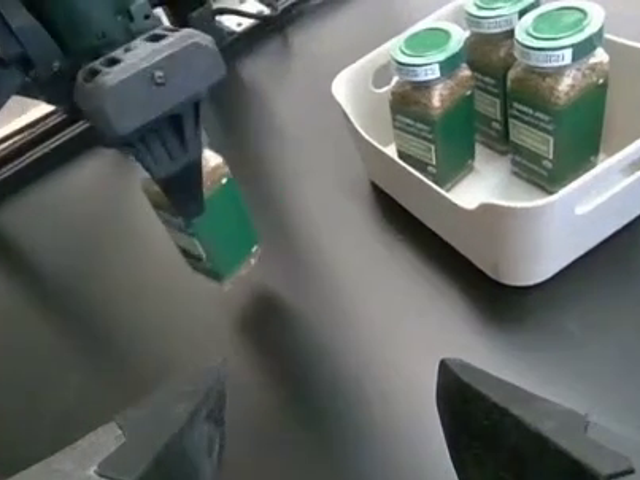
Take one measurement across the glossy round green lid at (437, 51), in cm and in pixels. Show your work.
True size: about 4.2 cm
Opposite edges: (393, 51), (462, 51)
Apparent size = 462 - 393 = 69 px
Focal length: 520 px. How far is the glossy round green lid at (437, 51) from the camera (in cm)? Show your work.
Depth = focal length * true size / apparent size = 520 * 4.2 / 69 = 31.7 cm
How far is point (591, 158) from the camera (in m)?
0.341
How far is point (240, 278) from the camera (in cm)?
41.6
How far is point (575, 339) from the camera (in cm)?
29.4
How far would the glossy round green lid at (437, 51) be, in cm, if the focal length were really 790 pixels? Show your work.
Depth = focal length * true size / apparent size = 790 * 4.2 / 69 = 48.1 cm
